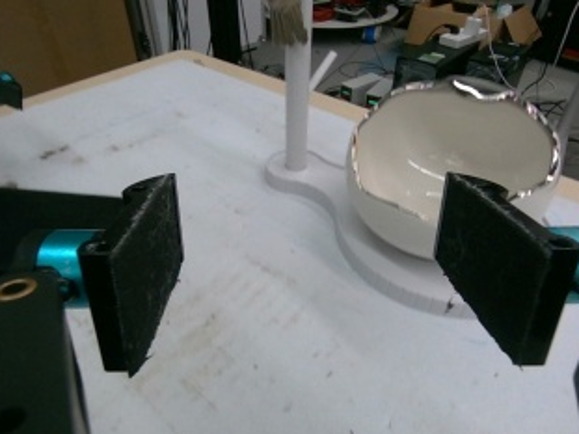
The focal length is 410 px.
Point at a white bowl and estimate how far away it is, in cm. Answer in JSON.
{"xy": [453, 125], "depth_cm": 30.1}
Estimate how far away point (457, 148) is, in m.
0.312
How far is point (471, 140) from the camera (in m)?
0.301
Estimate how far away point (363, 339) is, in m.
0.257
